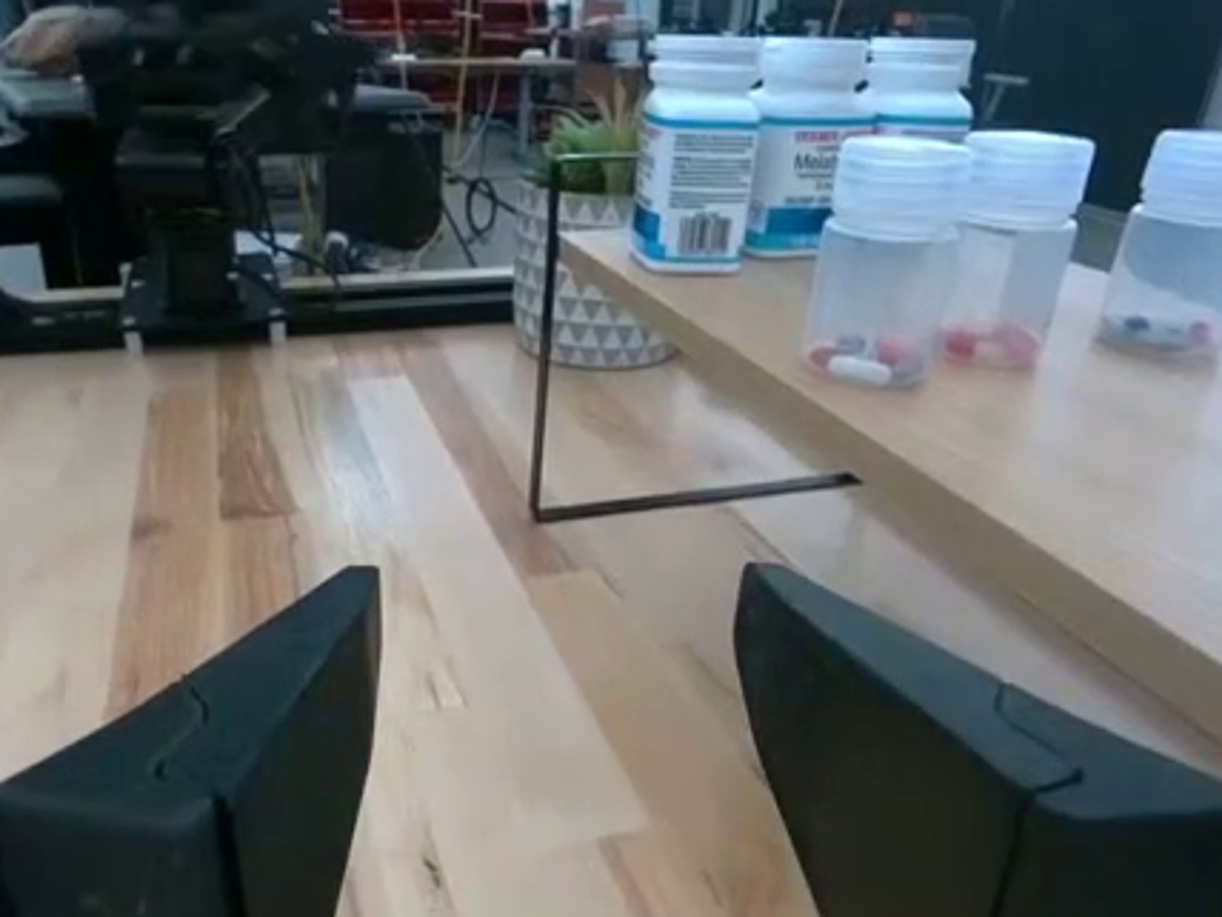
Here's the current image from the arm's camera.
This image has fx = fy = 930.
Q: Looking through the camera, which side of the small translucent bottle near column 1032, row 167 does the labelled bottle near column 698, row 167 not sit on, right or left?
A: right
Q: For someone standing across from the camera and looking straight back at it, is the labelled bottle near column 698, row 167 to the left or right of the small translucent bottle near column 1032, row 167?
A: right
